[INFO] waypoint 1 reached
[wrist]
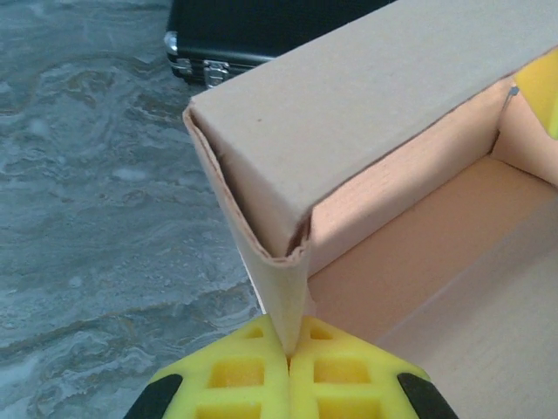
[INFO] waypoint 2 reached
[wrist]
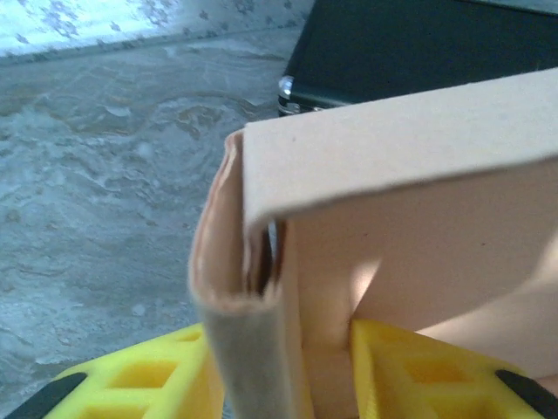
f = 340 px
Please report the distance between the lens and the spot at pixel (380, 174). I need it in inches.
Looks like 2.7 inches.
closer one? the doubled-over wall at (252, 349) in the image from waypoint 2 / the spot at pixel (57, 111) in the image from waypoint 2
Pretty sure it's the doubled-over wall at (252, 349) in the image from waypoint 2.
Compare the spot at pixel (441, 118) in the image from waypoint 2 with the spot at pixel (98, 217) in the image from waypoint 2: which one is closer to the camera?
That's the spot at pixel (441, 118) in the image from waypoint 2.
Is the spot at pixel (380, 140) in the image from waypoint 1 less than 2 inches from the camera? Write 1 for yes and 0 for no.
0
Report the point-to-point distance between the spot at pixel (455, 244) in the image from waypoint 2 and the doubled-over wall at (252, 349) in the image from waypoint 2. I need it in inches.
Approximately 2.2 inches.
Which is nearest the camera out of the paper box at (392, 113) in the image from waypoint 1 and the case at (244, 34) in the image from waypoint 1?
The paper box is closer.
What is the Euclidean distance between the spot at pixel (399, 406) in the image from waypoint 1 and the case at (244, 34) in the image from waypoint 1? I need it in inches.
14.0 inches or so.
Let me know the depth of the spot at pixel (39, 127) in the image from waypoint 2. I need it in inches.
Around 15.2 inches.
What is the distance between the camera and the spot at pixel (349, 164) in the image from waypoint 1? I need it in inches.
2.4 inches or so.
